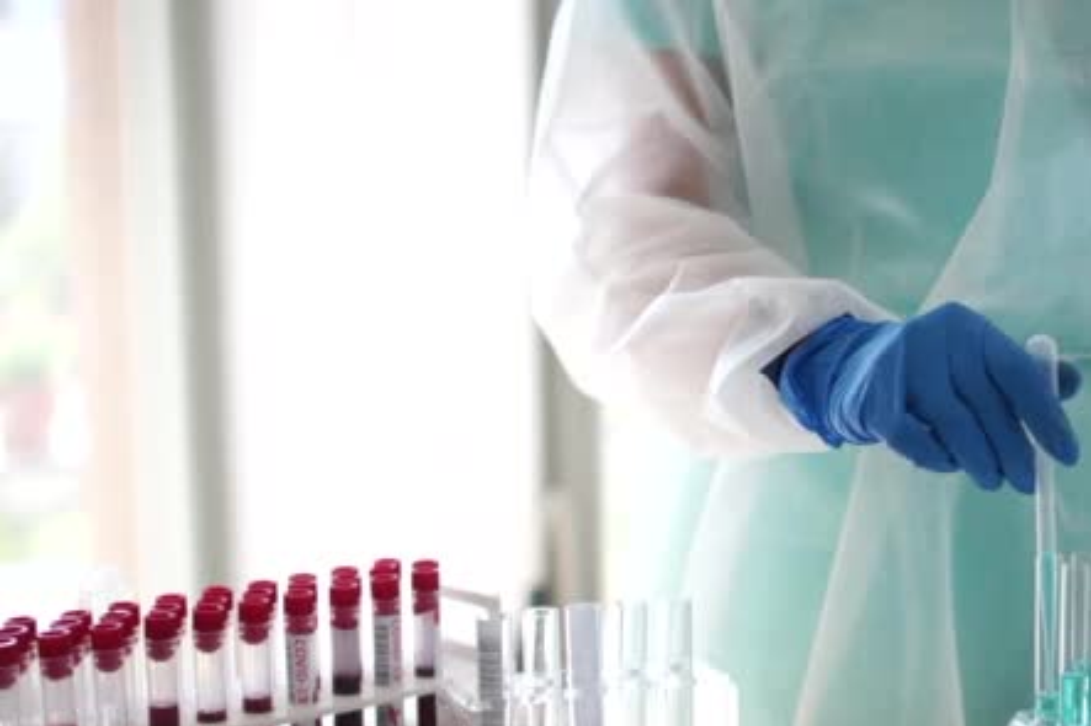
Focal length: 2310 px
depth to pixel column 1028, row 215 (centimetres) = 116.1
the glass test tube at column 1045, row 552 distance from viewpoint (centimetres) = 99.1
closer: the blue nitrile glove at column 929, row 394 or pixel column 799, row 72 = blue nitrile glove at column 929, row 394
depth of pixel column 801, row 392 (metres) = 1.083
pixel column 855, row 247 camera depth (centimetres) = 120.3
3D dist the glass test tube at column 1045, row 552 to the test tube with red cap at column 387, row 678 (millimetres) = 299
